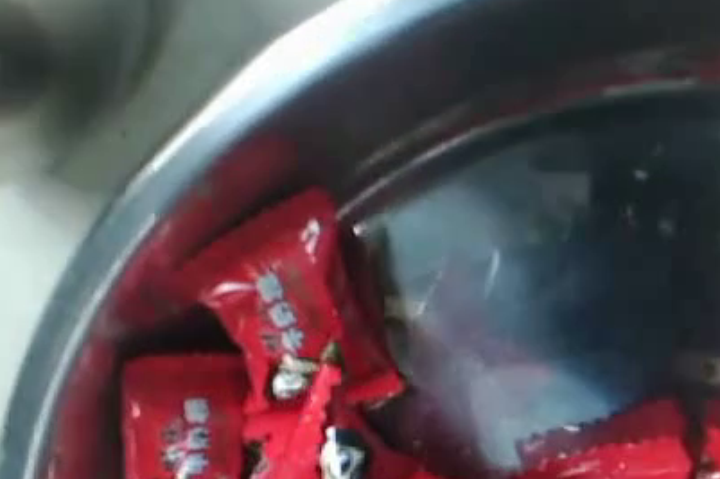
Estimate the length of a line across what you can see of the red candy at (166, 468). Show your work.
Actual size ≈ 2.0 cm
Endpoints: (126, 466), (239, 473)
Apparent size = √((239 − 126)² + (473 − 466)²) = 113 px
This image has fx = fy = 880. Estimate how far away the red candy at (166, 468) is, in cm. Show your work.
Depth = focal length × actual size / apparent size = 880 × 2.0 / 113 = 15.6 cm
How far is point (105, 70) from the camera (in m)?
0.150
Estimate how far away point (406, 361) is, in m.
0.159
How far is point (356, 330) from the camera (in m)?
0.148
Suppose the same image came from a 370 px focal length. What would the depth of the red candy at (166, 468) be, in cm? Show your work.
Depth = focal length × actual size / apparent size = 370 × 2.0 / 113 = 6.5 cm
